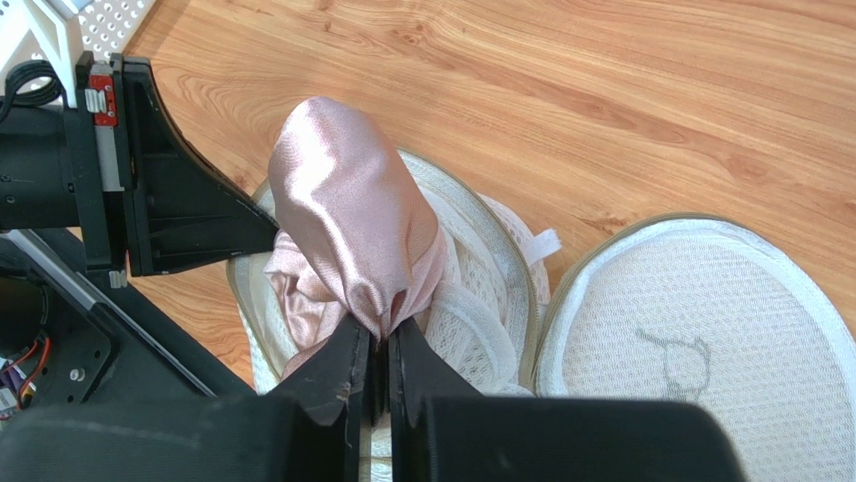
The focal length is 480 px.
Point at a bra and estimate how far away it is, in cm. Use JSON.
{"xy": [356, 230], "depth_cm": 12.8}
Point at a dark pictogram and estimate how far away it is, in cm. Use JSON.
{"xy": [707, 367], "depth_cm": 23.9}
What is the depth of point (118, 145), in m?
0.202
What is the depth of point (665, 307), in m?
0.252
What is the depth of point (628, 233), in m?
0.266
